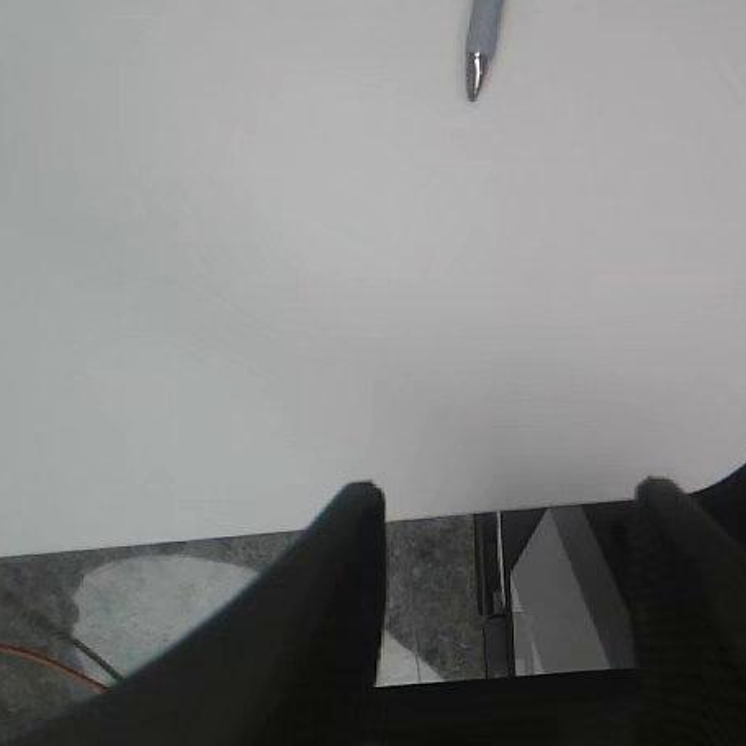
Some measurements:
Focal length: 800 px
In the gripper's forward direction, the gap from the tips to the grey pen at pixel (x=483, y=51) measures 21.3 centimetres.
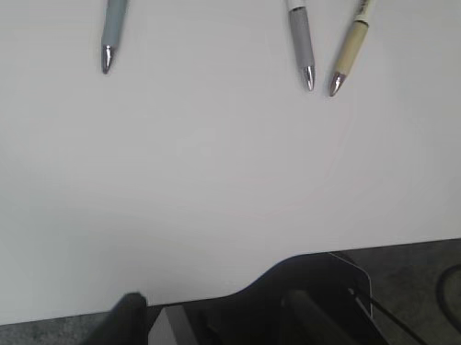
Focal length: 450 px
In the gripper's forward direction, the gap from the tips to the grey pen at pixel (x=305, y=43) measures 23.2 centimetres.
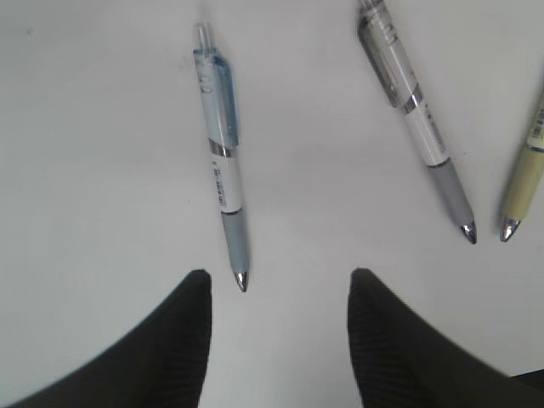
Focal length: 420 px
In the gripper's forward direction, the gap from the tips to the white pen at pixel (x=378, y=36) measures 9.8 centimetres.
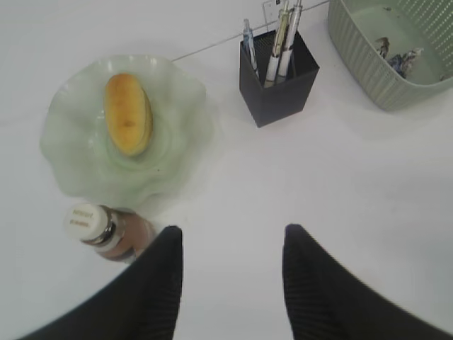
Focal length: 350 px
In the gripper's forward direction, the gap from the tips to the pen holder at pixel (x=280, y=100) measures 33.8 centimetres.
